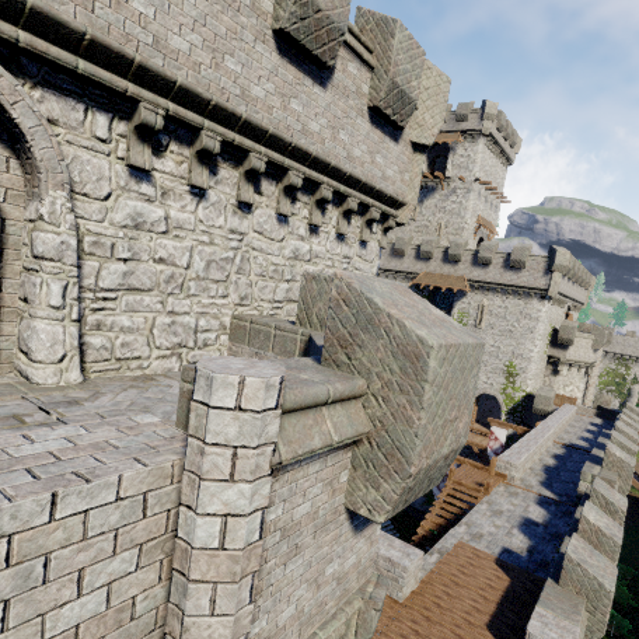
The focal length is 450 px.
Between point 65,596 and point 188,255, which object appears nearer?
point 65,596

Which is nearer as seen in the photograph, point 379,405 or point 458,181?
point 379,405

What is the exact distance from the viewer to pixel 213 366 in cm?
310

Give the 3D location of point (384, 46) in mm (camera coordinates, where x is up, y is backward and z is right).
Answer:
(5932, -9977, 1483)

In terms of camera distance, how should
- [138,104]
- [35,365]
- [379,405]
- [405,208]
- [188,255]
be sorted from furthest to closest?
[405,208], [188,255], [138,104], [35,365], [379,405]

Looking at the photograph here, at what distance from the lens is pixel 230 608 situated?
311 cm

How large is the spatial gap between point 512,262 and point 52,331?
3886 cm

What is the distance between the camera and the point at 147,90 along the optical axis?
664 centimetres

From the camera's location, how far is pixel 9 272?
628 centimetres

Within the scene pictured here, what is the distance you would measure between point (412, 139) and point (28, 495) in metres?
11.6

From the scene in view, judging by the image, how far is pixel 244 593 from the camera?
3.19m

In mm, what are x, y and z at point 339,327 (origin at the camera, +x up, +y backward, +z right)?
(-85, -4428, 223)

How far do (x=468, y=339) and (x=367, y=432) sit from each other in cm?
143

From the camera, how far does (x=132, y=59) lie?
6.24 m

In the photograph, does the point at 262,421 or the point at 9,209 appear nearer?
the point at 262,421

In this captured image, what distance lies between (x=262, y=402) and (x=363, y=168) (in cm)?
865

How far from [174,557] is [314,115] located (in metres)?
8.16

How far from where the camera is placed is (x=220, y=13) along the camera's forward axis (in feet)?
23.4

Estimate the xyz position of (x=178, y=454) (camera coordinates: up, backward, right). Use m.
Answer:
(-0.98, -3.31, -0.99)

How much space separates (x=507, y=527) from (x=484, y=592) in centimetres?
454

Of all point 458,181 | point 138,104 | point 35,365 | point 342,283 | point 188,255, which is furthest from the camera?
point 458,181

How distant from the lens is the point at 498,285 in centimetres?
3983

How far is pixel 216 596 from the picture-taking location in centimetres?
309
